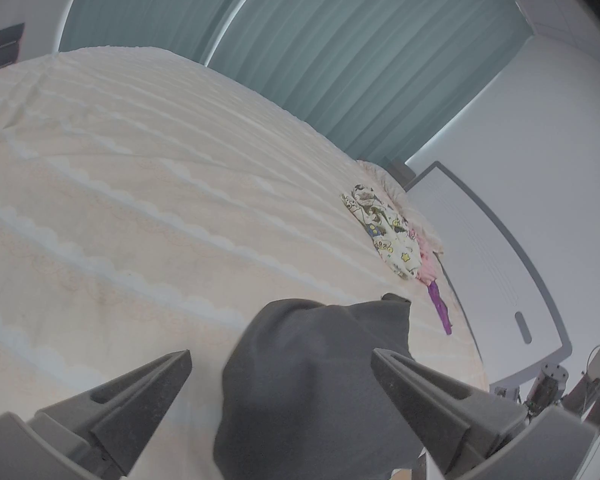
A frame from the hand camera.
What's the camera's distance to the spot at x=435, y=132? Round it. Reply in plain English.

That's 1.49 m.

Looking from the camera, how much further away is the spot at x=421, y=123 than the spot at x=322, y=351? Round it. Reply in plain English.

Looks like 1.29 m.

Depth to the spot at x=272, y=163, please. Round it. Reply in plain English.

The spot at x=272, y=163 sits about 0.40 m away.

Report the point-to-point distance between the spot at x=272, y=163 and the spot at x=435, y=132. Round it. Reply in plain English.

I'd say 1.89 m.

